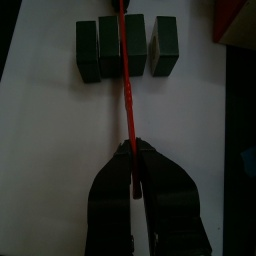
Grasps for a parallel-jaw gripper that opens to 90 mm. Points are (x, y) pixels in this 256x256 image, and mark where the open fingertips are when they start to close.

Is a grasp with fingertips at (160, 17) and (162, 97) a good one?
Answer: Yes

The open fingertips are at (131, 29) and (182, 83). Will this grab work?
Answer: No

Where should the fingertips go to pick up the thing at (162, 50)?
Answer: [[152, 22], [169, 91]]

